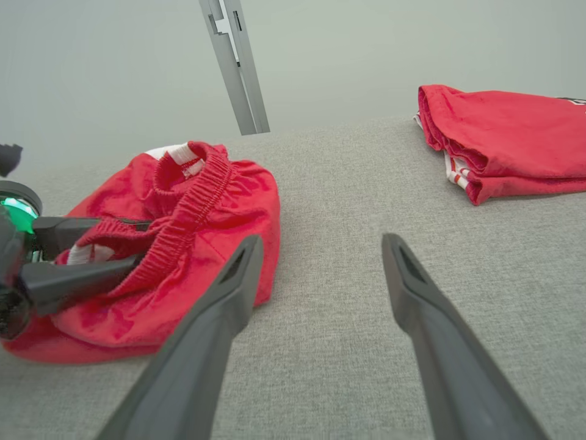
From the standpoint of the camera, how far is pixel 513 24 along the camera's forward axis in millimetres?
570

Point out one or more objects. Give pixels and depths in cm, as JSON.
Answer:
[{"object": "folded jersey", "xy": [530, 141], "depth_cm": 24.6}, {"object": "garment", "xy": [224, 201], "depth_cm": 19.9}, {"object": "grey post", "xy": [234, 60], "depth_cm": 66.5}]

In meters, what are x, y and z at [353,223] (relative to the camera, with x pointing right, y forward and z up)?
(0.049, 0.237, -0.003)

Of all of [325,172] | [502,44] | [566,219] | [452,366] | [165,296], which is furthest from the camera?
[502,44]

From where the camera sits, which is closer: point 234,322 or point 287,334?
point 234,322

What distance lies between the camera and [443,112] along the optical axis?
0.980 feet

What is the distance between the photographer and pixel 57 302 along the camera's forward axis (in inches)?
6.72

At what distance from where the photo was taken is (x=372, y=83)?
0.666 metres

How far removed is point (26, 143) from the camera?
0.825 metres

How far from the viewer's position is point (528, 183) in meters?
0.219

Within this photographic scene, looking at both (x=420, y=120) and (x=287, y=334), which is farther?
(x=420, y=120)

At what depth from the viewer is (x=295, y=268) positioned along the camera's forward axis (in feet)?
0.699

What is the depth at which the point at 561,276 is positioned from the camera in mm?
173

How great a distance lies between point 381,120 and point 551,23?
0.514m

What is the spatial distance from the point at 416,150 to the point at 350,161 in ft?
0.232

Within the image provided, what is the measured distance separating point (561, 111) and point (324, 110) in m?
0.506

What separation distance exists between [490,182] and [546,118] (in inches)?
4.93

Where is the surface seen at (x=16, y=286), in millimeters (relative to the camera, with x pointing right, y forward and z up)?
(-143, 158, -34)
